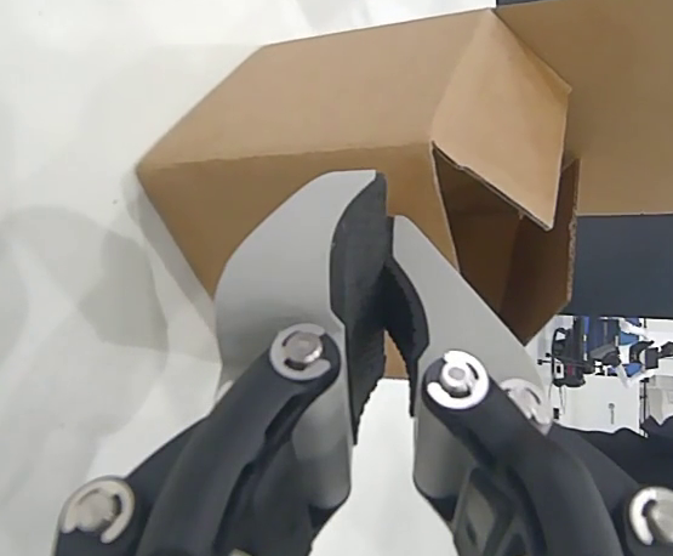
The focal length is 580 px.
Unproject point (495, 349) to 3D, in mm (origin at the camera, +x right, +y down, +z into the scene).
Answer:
(27, 12, 97)

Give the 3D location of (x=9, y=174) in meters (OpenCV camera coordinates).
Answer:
(-0.070, -0.022, 0.126)

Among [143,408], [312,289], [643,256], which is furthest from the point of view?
[643,256]

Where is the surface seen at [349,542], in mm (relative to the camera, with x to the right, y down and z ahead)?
(6, 121, 276)

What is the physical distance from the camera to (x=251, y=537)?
79mm

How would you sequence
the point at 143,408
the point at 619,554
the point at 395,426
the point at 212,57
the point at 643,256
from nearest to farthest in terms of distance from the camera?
the point at 619,554 → the point at 143,408 → the point at 212,57 → the point at 395,426 → the point at 643,256

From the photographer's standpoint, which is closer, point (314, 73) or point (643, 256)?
point (314, 73)

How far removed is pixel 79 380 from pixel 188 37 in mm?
104

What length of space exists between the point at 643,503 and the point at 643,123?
14.6cm

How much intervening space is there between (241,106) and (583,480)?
134 mm

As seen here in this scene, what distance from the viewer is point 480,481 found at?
0.081 meters

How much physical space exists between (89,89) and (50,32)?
0.61 inches

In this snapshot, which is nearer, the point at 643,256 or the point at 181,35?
the point at 181,35

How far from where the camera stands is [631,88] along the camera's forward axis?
0.563ft

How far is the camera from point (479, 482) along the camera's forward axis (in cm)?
8.1

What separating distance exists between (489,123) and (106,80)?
10.0 centimetres

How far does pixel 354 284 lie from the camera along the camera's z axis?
0.108 metres

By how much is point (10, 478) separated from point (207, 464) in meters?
0.075

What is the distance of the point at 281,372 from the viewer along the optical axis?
0.089m

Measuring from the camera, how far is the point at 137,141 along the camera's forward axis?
0.517ft

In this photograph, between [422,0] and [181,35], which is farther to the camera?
[422,0]

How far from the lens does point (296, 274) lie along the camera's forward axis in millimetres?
102

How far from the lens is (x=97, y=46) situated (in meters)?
0.145
